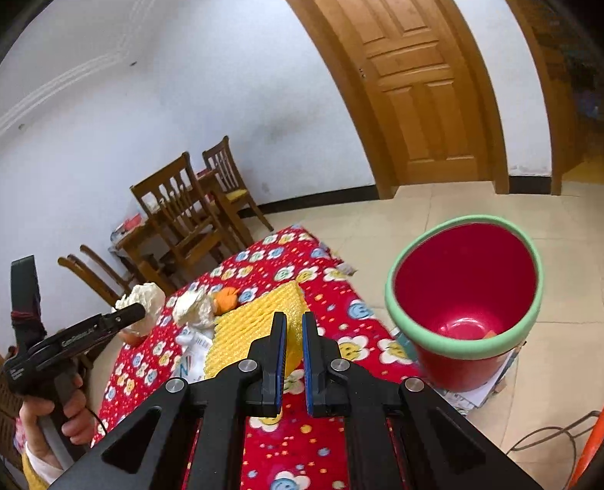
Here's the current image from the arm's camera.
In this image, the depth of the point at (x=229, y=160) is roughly 177cm.
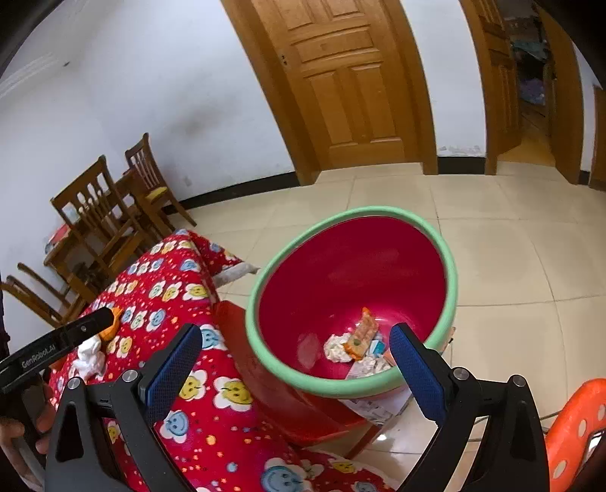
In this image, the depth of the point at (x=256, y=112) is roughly 135cm.
